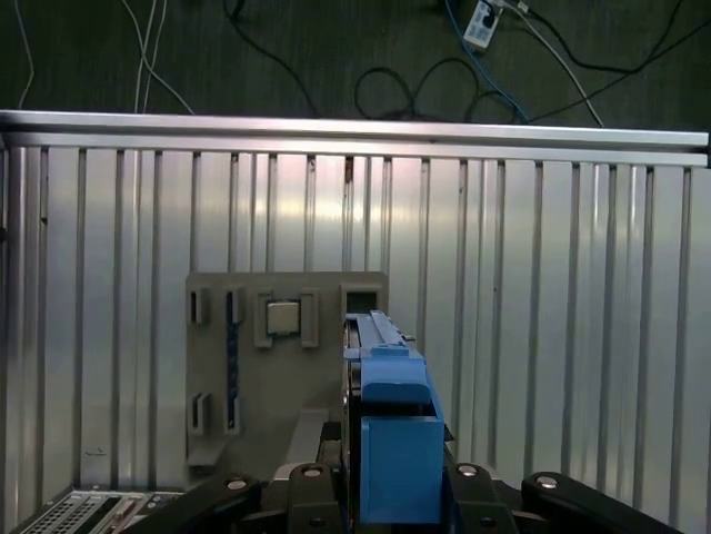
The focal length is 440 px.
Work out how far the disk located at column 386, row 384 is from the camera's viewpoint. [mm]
approximately 113 millimetres
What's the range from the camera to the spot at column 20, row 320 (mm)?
approximately 460 millimetres
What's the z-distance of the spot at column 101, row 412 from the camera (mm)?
approximately 462 millimetres
